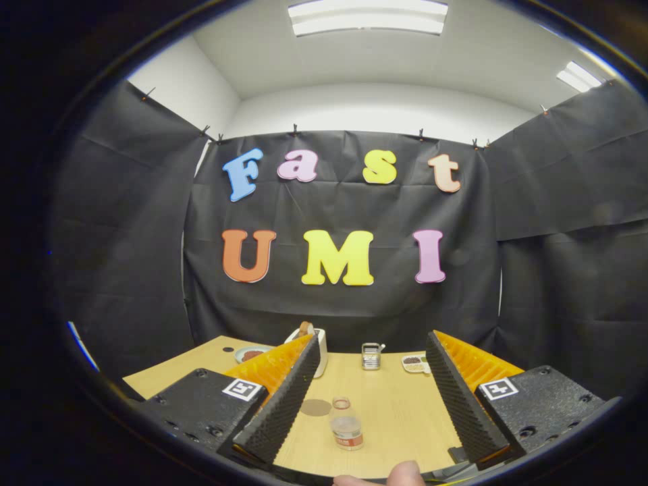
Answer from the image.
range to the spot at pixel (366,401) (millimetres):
481
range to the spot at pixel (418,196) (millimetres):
1070
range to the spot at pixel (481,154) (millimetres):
1036
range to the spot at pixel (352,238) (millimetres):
1075
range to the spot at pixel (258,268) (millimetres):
1129
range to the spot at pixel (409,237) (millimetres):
1022
